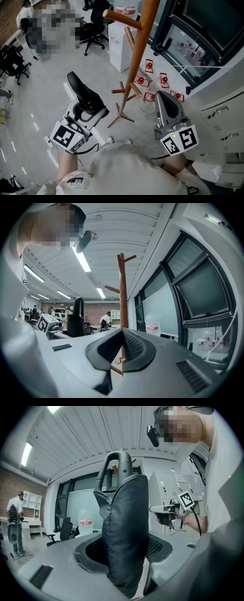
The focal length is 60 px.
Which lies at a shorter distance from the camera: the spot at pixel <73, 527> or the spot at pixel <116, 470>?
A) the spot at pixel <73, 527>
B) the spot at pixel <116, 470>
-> B
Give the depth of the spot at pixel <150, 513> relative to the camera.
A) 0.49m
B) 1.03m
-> B
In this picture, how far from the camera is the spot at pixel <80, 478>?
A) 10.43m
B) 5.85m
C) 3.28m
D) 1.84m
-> D
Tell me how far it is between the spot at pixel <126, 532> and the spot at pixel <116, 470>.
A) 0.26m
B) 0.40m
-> A
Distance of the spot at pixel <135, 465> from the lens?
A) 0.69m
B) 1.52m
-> B
